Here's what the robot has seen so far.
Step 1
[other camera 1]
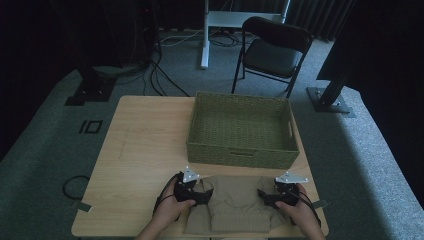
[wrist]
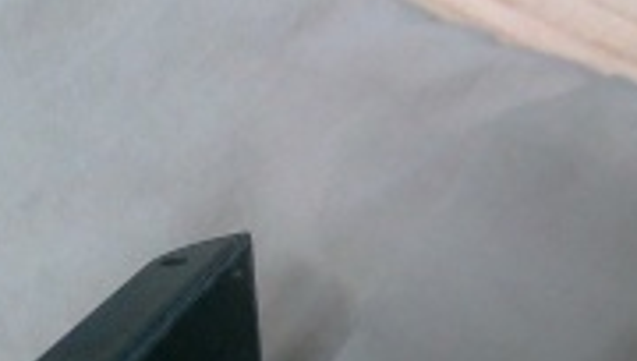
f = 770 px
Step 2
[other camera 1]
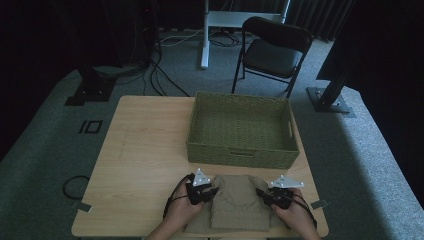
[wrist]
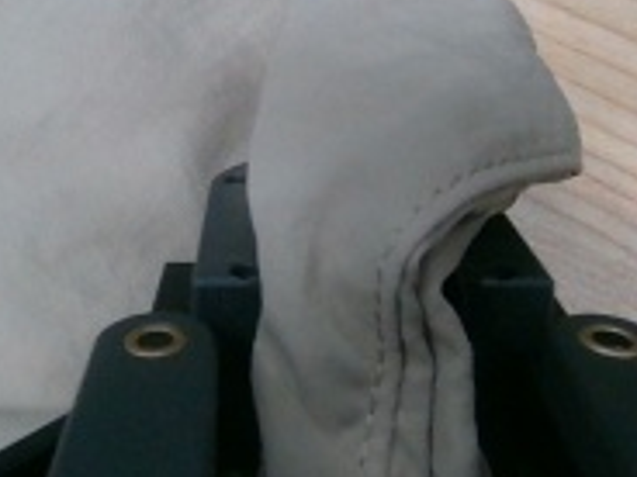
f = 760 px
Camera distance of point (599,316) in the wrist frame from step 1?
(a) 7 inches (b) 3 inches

b

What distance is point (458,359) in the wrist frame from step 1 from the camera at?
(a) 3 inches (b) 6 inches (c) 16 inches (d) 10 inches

a

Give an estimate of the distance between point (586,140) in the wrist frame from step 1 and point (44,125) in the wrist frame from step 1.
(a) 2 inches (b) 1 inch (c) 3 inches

c

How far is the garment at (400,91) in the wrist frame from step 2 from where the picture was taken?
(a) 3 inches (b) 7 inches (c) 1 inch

a

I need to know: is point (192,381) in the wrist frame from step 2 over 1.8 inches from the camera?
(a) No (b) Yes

b

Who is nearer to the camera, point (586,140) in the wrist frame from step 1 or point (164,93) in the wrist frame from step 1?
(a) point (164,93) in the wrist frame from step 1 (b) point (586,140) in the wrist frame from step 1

b

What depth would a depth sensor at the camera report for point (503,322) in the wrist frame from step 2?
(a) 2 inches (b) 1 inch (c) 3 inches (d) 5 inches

c

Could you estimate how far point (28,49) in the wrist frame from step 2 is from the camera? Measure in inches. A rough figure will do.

4 inches

